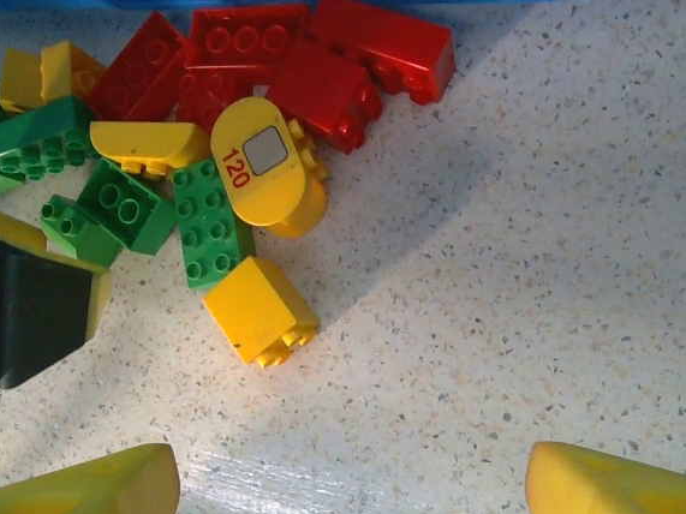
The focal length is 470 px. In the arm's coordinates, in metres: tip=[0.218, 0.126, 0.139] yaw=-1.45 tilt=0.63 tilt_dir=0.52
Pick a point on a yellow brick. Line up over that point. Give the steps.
Yellow brick: at (71, 71)
Where the gripper would land: (426, 399)
Error right in the picture ≈ -0.181 m
Error up in the picture ≈ 0.174 m
Picture right, in the arm's axes = (cos(yaw), sin(yaw)) = (cos(-1.45), sin(-1.45)) = (0.121, -0.993)
Picture up, in the arm's axes = (-sin(yaw), cos(yaw)) = (0.993, 0.121)
Move = error right × picture right + error up × picture up = -0.181 × (0.121, -0.993) + 0.174 × (0.993, 0.121) = (0.151, 0.201) m
Target = tip + move = (0.218, 0.126) + (0.151, 0.201) = (0.369, 0.327) m
Length of the move = √(0.151² + 0.201²) = 0.251 m
Lined up before the move (within 0.02 m)? 0.251 ≥ 0.02, so no
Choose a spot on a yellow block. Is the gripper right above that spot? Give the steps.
Yellow block: at (255, 305)
Where the gripper would land: (426, 399)
Error right in the picture ≈ -0.070 m
Error up in the picture ≈ 0.043 m
Picture right, in the arm's axes = (cos(yaw), sin(yaw)) = (cos(-1.45), sin(-1.45)) = (0.121, -0.993)
Picture up, in the arm's axes = (-sin(yaw), cos(yaw)) = (0.993, 0.121)
Move = error right × picture right + error up × picture up = -0.070 × (0.121, -0.993) + 0.043 × (0.993, 0.121) = (0.034, 0.075) m
Target = tip + move = (0.218, 0.126) + (0.034, 0.075) = (0.252, 0.201) m
Length of the move = √(0.034² + 0.075²) = 0.082 m
Lined up (within 0.02 m)? 0.082 ≥ 0.02, so no
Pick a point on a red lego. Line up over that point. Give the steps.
Red lego: at (407, 53)
Where the gripper would land: (426, 399)
Error right in the picture ≈ 0.001 m
Error up in the picture ≈ 0.148 m
Picture right, in the arm's axes = (cos(yaw), sin(yaw)) = (cos(-1.45), sin(-1.45)) = (0.121, -0.993)
Picture up, in the arm's axes = (-sin(yaw), cos(yaw)) = (0.993, 0.121)
Move = error right × picture right + error up × picture up = 0.001 × (0.121, -0.993) + 0.148 × (0.993, 0.121) = (0.147, 0.017) m
Target = tip + move = (0.218, 0.126) + (0.147, 0.017) = (0.365, 0.143) m
Length of the move = √(0.147² + 0.017²) = 0.148 m
Lined up before the move (within 0.02 m)? 0.148 ≥ 0.02, so no
